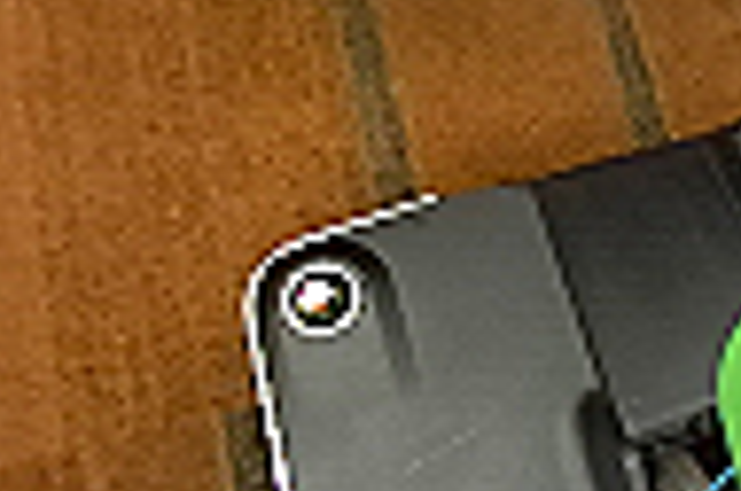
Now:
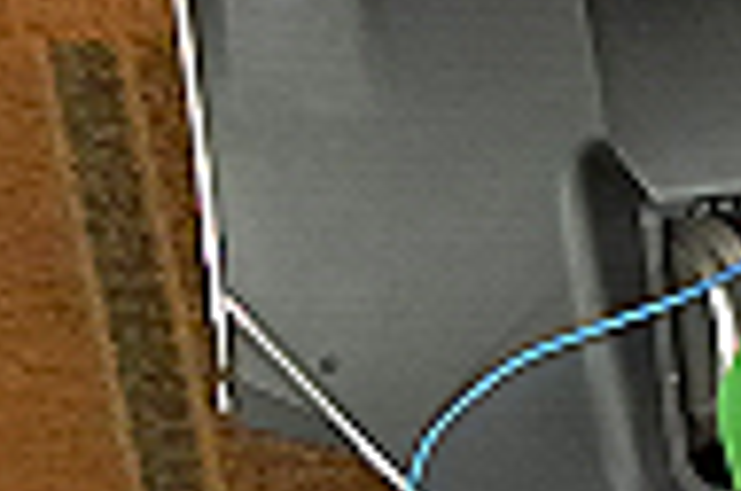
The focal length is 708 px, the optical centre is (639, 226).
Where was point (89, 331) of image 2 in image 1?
out of view
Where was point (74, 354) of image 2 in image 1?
out of view
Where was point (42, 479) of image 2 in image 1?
out of view
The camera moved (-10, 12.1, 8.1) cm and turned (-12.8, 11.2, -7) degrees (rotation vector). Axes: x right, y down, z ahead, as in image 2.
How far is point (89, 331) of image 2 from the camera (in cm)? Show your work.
Same point in image 1: out of view, so can't triangulate
Depth ~ 57.6 cm
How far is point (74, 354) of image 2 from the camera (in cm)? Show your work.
Same point in image 1: out of view, so can't triangulate
Depth ~ 57.2 cm
